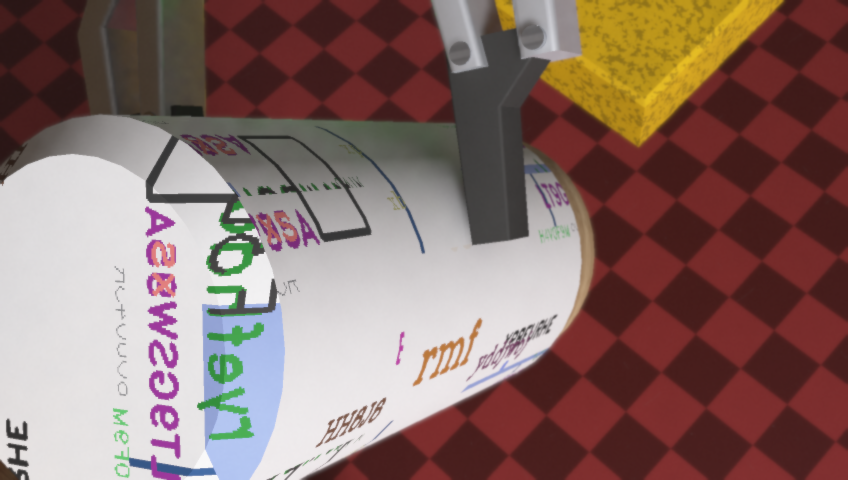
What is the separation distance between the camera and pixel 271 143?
182 mm

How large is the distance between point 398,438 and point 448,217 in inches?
37.80

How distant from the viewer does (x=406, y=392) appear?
7.87 inches

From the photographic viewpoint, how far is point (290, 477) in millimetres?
181

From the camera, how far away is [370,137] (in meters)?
0.21

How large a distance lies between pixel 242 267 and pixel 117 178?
2.4 cm

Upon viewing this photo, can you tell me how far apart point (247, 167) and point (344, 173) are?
2.6 cm

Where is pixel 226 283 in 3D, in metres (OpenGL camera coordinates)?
(-0.028, -0.006, -0.156)

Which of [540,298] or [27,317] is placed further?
[540,298]

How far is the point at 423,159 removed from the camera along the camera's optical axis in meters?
0.22

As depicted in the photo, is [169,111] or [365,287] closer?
[365,287]

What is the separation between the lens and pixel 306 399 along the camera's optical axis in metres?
0.17

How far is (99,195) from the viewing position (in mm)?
164

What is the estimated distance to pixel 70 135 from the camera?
17.0 centimetres

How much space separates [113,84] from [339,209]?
98 mm

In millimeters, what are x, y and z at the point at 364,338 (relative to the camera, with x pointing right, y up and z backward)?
(-10, -16, -178)

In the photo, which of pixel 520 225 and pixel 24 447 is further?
pixel 520 225
